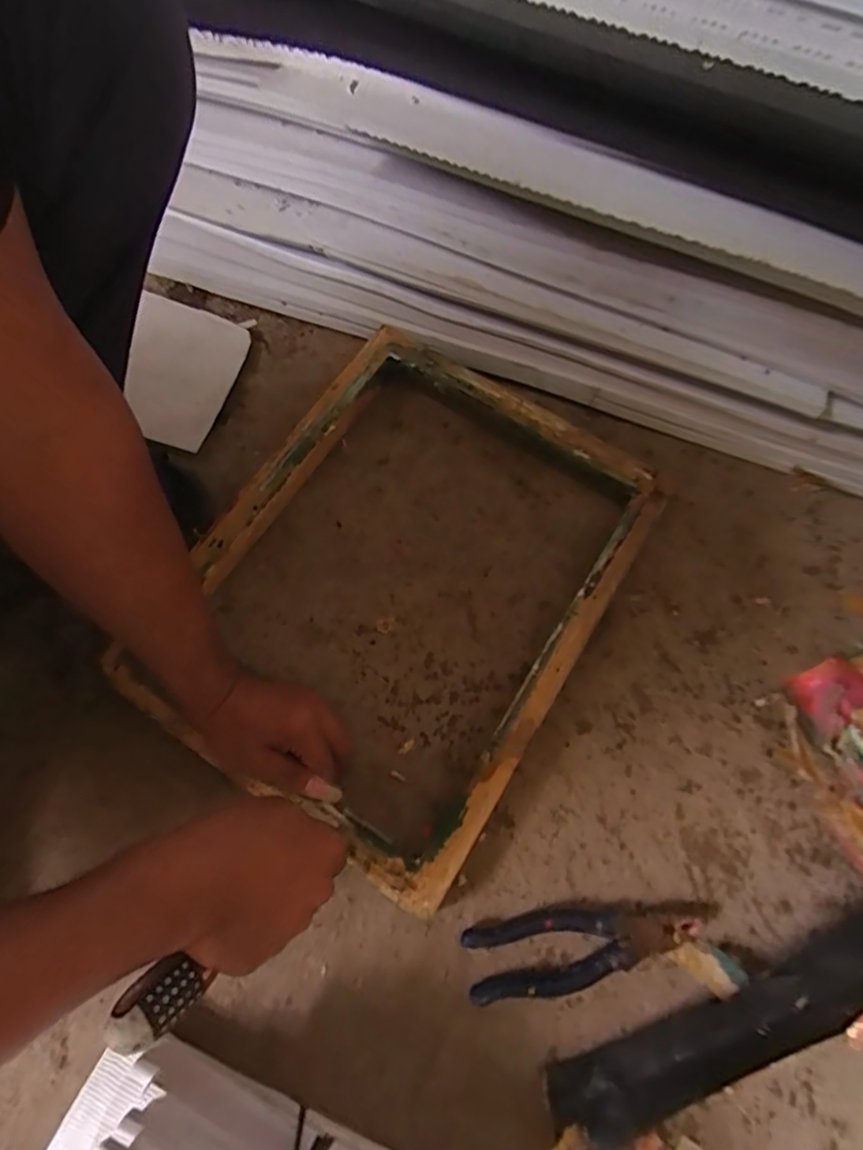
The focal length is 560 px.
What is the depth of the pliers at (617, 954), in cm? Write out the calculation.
Edges: (470, 987), (695, 936)
Real span parallel to the image plane ≈ 18.8 cm
Apparent span = √((695 − 470)² + (987 − 936)²) = 231 px
Distance from the camera = focal length × real span ÷ apparent span = 560 × 18.8 ÷ 231 = 45.6 cm
